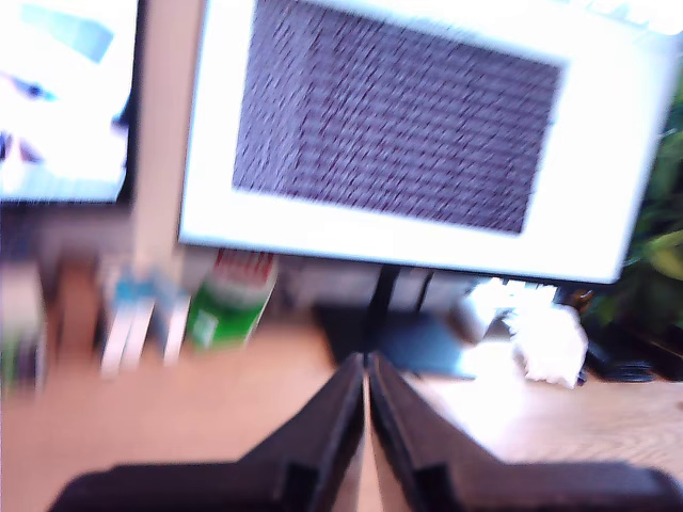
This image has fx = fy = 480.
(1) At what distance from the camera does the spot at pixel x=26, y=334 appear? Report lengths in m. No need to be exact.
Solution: ~0.40m
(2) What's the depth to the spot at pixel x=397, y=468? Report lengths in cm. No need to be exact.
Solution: ~9cm
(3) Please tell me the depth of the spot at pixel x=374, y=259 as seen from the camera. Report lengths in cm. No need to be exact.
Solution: ~54cm
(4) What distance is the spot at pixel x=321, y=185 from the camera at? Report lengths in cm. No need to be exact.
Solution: ~51cm
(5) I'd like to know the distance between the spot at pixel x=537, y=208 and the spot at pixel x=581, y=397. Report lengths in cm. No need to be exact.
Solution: ~24cm
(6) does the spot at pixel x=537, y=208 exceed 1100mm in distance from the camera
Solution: No
